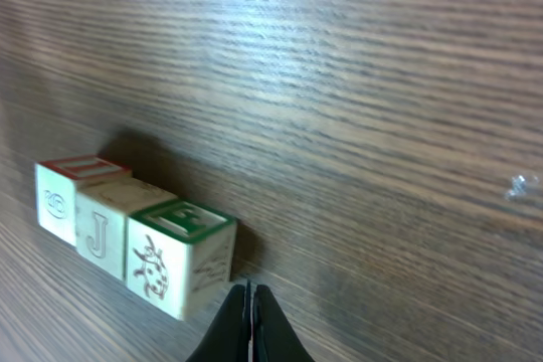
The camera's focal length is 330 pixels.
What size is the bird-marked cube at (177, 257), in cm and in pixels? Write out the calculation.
Real span ≈ 4.4 cm
Edge pixels: (169, 313), (186, 200)
Span in pixels = √((186 − 169)² + (313 − 200)²) = 114 px
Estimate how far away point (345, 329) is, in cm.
11.4
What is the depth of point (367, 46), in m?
0.09
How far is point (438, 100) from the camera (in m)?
0.09
